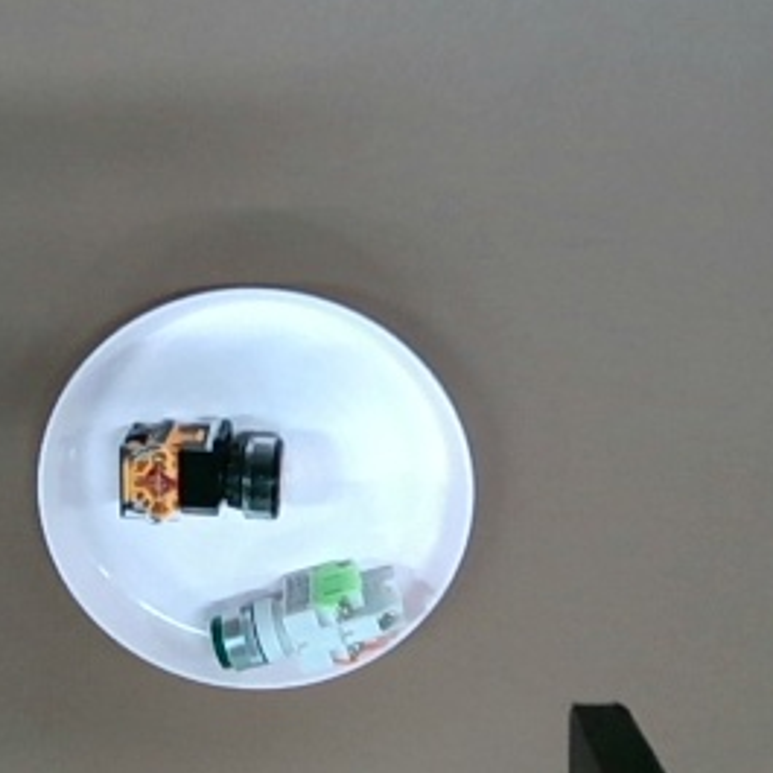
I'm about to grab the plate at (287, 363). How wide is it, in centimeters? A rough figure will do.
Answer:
18 centimetres
